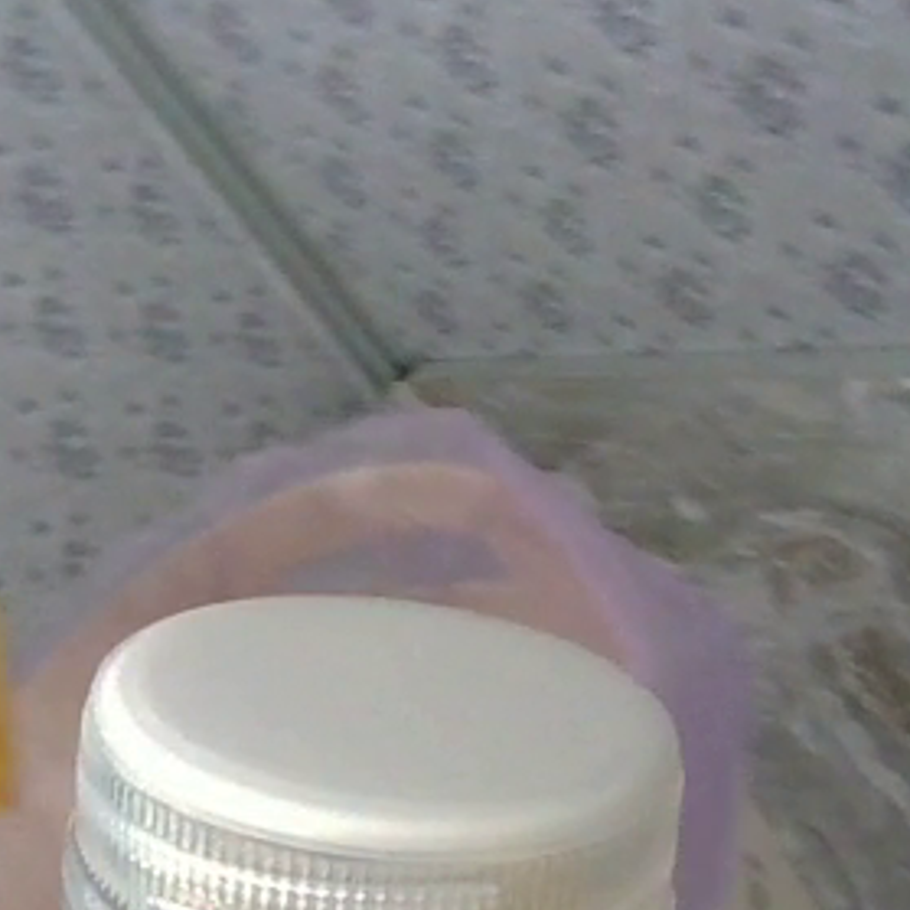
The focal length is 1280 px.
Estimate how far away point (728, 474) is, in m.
0.74
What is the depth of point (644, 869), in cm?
7.2
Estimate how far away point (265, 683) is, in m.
0.08
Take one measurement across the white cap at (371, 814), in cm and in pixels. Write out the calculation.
Physical size ~ 3.5 cm
Endpoints: (78, 792), (673, 837)
Size in the image = sqrt((673 - 78)**2 + (837 - 792)**2) = 597 px
